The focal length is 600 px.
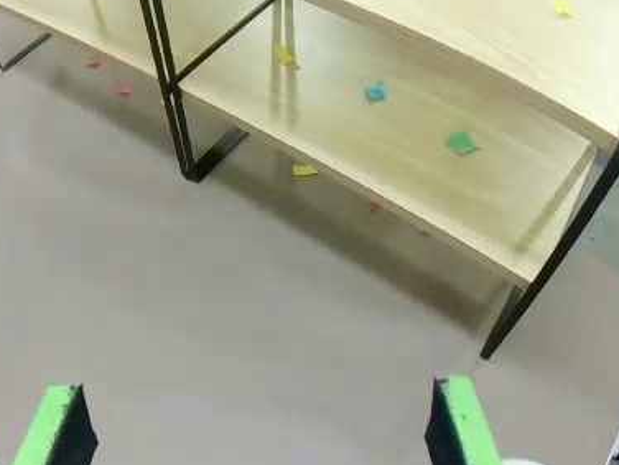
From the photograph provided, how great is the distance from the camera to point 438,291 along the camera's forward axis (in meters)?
0.648

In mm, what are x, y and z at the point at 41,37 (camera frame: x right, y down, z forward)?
(-435, -328, 874)

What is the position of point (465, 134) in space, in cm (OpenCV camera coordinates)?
(15.2, -9.5, 56.0)

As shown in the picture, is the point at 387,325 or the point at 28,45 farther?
the point at 28,45

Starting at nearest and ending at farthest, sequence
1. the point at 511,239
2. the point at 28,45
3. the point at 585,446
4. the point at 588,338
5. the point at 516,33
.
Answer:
the point at 516,33, the point at 511,239, the point at 585,446, the point at 588,338, the point at 28,45

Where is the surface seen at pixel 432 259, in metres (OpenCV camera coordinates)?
(0.141, 0.030, 0.669)

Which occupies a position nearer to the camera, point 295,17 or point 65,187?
point 295,17

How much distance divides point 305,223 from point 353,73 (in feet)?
0.607

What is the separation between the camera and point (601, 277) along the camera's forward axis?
2.169 feet

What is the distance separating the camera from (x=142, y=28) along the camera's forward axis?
635 millimetres

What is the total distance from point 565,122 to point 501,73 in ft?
0.168

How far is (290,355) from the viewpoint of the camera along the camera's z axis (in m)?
0.605

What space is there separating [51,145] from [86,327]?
283 mm

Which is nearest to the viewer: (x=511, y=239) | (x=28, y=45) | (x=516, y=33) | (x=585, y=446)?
(x=516, y=33)

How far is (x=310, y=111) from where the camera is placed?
1.870 feet

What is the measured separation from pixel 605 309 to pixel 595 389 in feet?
0.336

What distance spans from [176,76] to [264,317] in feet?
0.887

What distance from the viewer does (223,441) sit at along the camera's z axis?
1.817 ft

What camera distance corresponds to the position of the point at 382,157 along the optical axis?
54.2cm

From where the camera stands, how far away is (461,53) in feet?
1.184

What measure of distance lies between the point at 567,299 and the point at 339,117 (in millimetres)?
337

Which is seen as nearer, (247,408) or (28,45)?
(247,408)

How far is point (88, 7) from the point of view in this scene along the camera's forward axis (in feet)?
2.170
